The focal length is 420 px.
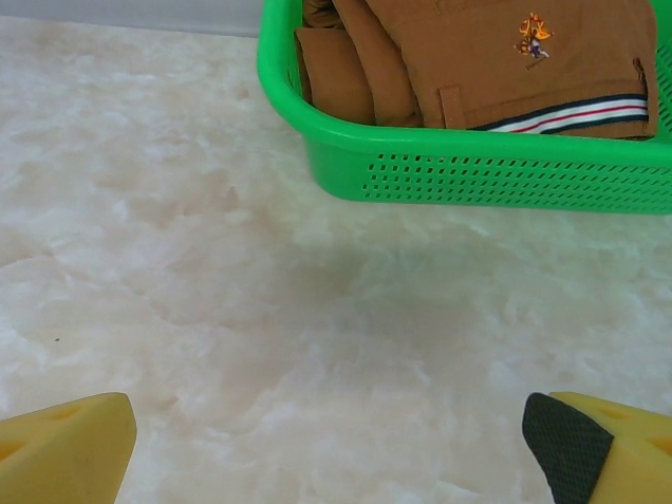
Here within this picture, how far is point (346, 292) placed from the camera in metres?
0.271

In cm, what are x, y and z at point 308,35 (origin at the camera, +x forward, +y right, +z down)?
(27.3, -1.8, -14.2)

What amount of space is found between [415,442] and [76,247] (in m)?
0.242

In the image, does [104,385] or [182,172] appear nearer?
[104,385]

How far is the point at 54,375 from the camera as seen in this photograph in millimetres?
227

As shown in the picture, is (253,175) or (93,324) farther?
(253,175)

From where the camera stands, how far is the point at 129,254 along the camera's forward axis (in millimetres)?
270

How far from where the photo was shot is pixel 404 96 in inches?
10.21

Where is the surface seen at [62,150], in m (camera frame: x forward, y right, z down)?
(0.310, -0.205, -0.076)

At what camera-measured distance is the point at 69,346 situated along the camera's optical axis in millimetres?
236

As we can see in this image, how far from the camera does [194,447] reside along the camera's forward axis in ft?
0.706

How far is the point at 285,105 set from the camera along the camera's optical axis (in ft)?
0.724

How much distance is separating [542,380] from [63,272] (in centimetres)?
30.6

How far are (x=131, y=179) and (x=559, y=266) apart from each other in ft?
1.040

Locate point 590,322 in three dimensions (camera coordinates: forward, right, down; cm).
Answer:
(27.7, 17.1, 4.8)

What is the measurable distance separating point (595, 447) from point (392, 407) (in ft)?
0.562

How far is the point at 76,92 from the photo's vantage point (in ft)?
1.124

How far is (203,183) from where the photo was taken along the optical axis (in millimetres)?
306

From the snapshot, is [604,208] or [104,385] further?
[604,208]

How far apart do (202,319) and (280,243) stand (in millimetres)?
72

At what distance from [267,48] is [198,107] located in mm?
134
